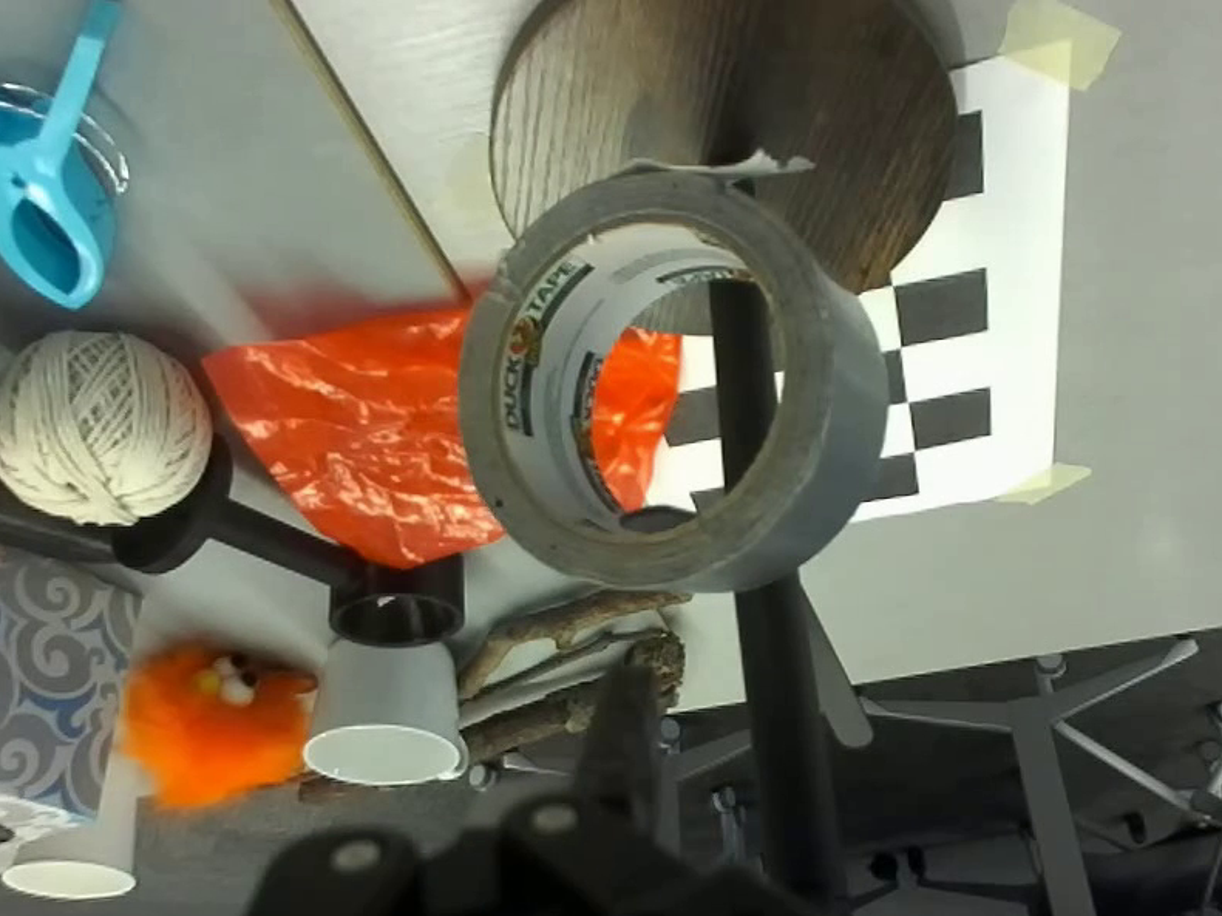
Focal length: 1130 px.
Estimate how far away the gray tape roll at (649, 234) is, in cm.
28.7
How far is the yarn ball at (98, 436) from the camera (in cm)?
45.3
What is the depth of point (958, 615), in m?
0.746
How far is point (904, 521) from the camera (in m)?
0.644
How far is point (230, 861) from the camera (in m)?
3.321
